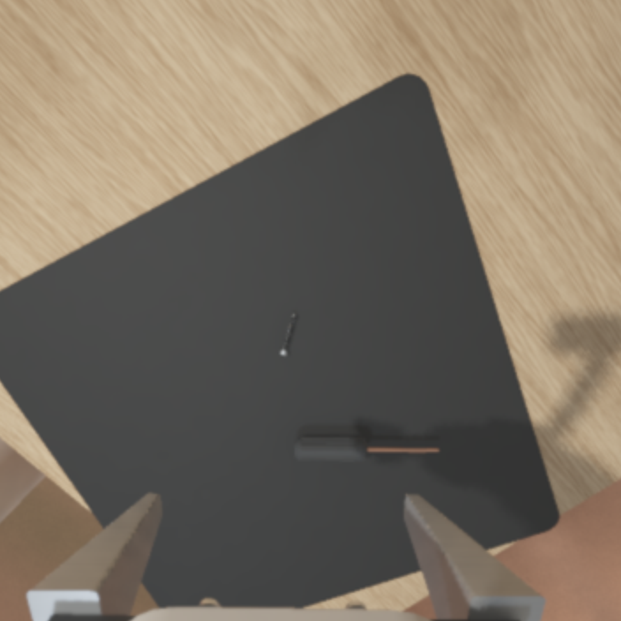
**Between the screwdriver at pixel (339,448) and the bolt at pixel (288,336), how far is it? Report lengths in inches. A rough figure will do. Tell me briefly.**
Roughly 4 inches.

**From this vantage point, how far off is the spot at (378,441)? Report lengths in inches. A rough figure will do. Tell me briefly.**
Estimated at 15 inches.

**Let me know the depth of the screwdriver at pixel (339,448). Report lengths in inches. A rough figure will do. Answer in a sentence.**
Its depth is about 14 inches.

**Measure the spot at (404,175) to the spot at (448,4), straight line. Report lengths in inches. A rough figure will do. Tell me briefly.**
Roughly 4 inches in a straight line.

